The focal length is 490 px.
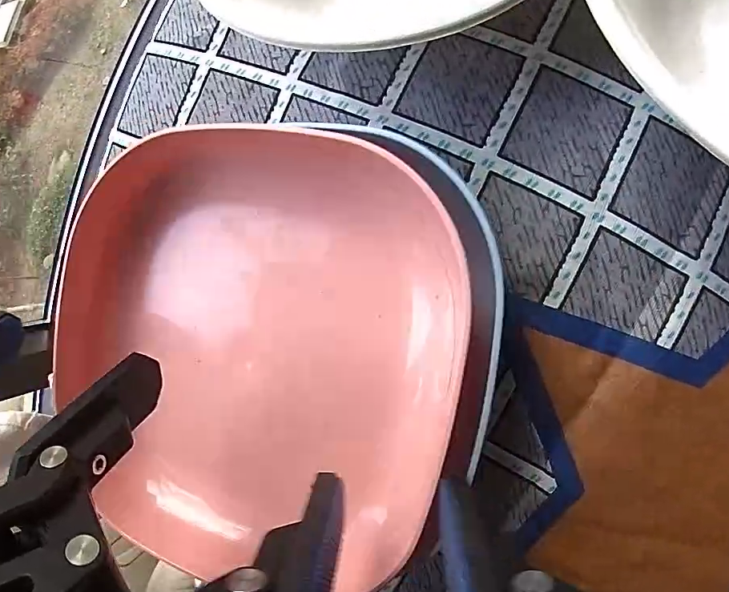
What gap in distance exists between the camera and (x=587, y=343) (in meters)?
0.17

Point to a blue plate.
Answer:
(488, 295)

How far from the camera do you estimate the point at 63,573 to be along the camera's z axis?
0.06 meters

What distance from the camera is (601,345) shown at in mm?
174

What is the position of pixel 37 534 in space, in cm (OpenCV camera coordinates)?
(-6.9, 4.7, 7.7)

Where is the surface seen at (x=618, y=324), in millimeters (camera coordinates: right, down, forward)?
(97, 9, 171)

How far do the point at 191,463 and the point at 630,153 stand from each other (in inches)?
7.95

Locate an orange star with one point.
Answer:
[692, 447]

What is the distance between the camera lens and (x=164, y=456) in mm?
175

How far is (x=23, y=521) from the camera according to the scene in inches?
3.01

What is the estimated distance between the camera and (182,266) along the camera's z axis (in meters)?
0.18

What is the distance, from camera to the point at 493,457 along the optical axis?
193 millimetres

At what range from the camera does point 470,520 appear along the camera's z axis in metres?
0.09
